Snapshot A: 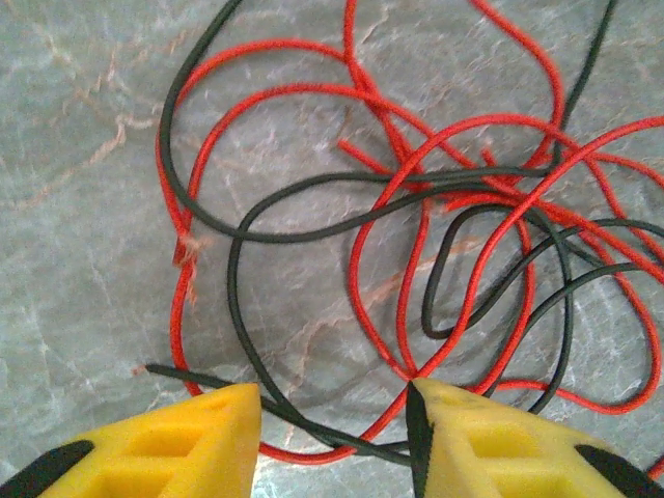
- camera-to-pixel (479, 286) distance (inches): 6.3
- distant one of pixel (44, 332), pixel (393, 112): pixel (393, 112)
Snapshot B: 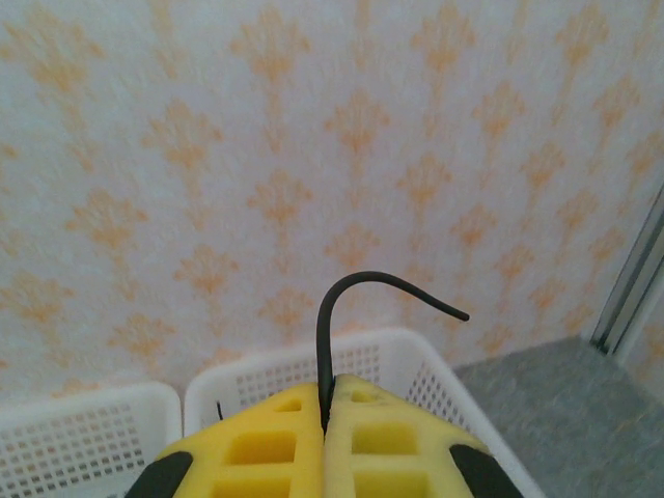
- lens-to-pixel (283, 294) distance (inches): 16.4
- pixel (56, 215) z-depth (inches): 12.3
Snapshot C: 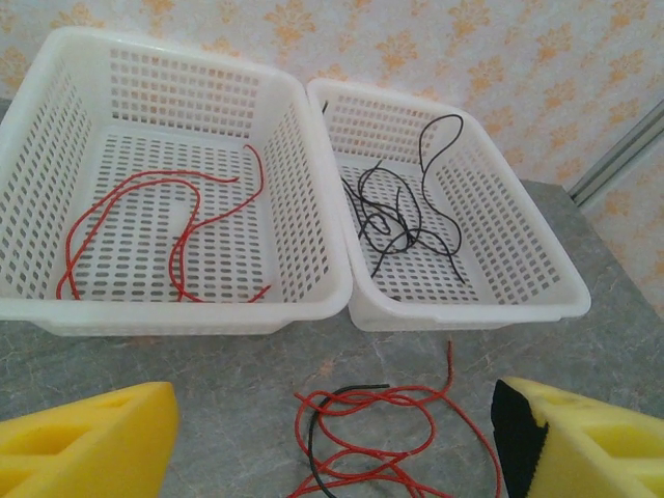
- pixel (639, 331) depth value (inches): 22.9
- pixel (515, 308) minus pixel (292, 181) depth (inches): -2.9
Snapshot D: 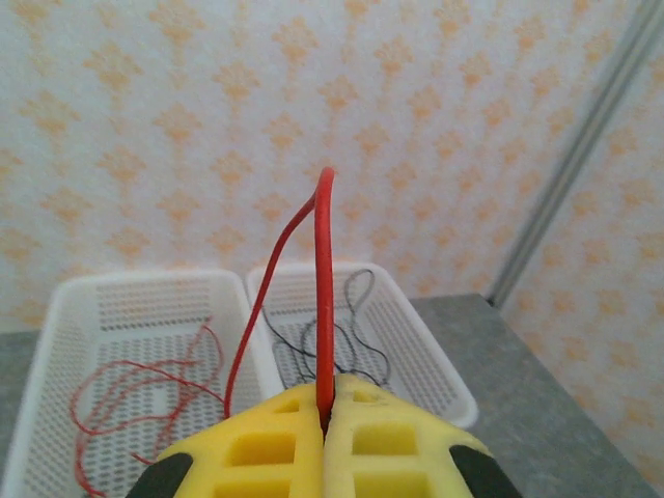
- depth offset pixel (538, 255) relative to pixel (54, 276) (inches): 10.5
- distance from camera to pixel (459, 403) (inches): 22.0
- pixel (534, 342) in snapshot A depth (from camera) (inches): 6.5
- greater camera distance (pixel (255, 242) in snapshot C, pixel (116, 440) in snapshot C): pixel (255, 242) in snapshot C
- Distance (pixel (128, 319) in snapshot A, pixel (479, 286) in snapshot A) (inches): 5.0
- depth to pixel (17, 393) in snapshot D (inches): 21.6
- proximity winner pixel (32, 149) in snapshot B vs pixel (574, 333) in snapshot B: pixel (32, 149) in snapshot B
